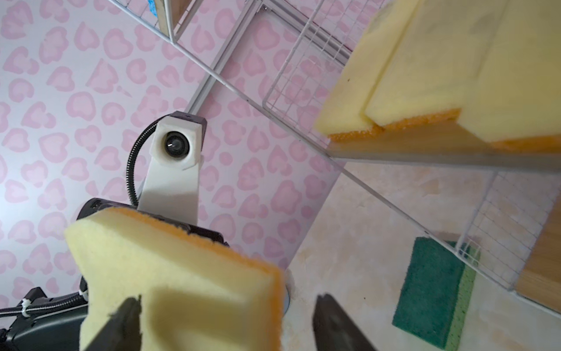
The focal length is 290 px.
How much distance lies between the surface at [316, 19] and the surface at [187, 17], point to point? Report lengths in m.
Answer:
0.589 meters
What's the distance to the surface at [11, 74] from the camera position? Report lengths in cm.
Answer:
59.0 centimeters
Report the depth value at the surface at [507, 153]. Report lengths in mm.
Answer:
129 millimeters
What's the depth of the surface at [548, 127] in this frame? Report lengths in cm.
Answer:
10.5 centimeters
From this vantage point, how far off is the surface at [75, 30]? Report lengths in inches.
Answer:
24.3 inches
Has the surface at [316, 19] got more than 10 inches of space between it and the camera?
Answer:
yes
